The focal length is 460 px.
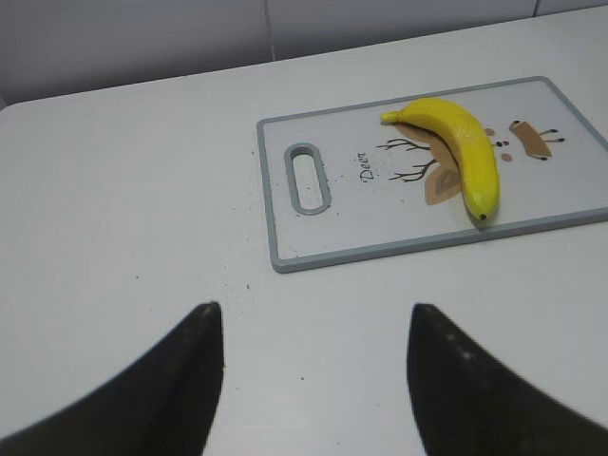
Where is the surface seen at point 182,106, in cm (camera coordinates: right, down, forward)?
(-15.7, -13.6, 59.3)

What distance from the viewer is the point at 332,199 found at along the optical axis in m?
0.462

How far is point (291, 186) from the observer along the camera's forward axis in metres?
0.479

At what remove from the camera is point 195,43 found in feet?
2.133

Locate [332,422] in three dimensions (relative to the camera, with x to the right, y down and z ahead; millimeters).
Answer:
(17, 145, 327)

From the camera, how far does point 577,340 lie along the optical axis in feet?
1.157

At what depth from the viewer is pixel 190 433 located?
93 millimetres

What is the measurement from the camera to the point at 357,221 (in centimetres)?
44.0

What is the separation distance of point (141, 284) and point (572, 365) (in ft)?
1.154

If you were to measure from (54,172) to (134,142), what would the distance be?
0.092 meters

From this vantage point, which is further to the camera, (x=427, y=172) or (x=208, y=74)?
(x=208, y=74)

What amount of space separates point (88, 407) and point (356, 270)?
1.135 feet

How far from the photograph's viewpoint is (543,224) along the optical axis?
41.9 cm

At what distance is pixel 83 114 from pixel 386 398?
0.503 meters

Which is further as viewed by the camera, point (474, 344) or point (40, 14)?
point (40, 14)

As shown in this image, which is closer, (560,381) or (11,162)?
(560,381)

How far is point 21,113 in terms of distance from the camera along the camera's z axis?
0.612 meters
